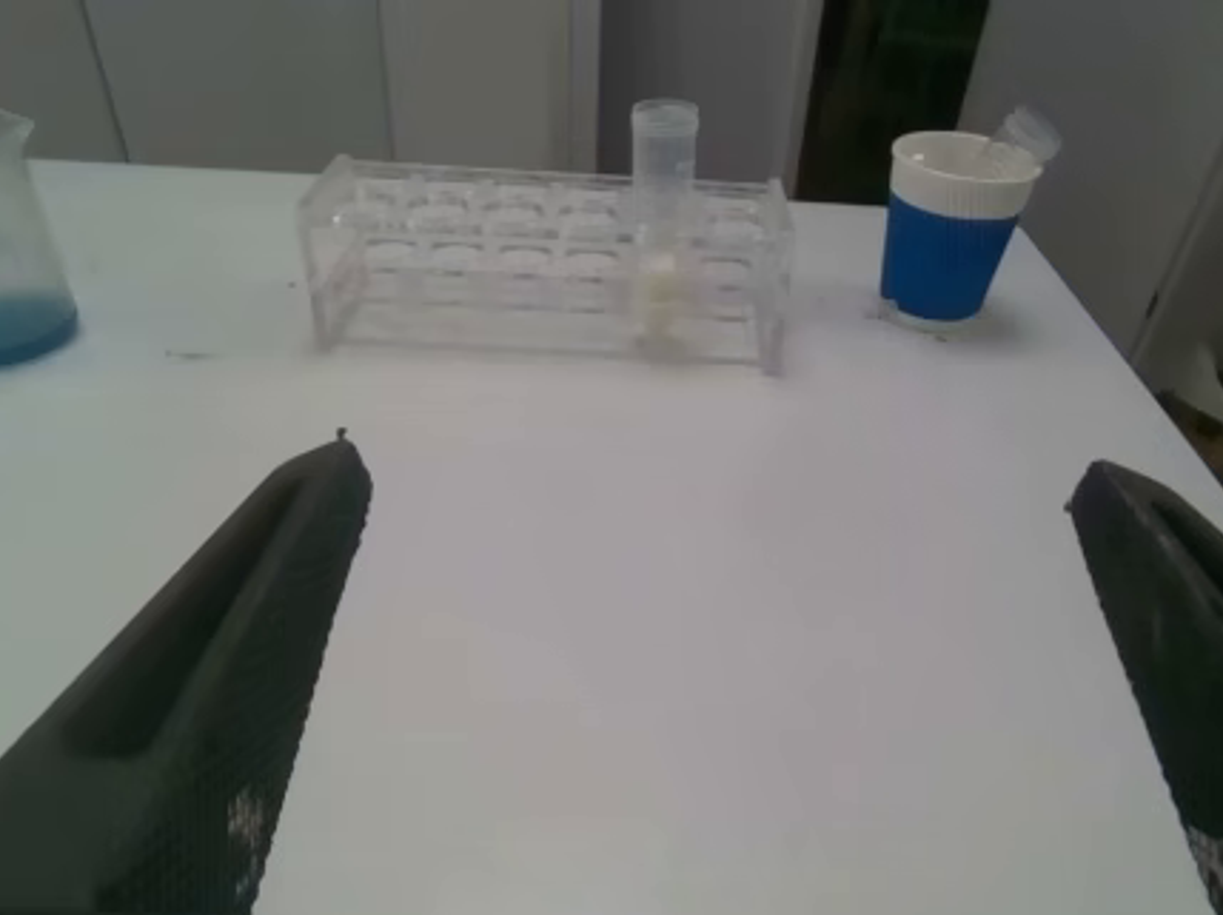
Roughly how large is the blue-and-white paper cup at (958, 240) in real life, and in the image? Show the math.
Actual span ≈ 10.2 cm
Endpoints: (951, 322), (968, 135)
Apparent span = √((968 - 951)² + (322 - 135)²) = 188 px
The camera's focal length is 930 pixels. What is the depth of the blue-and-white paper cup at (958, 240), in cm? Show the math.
Distance = focal length × actual span / apparent span = 930 × 10.2 / 188 = 50.5 cm
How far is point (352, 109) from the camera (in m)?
1.306
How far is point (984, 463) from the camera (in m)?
0.427
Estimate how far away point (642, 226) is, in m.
0.463
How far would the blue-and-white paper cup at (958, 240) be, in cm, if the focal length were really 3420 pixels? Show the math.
Distance = focal length × actual span / apparent span = 3420 × 10.2 / 188 = 185.6 cm
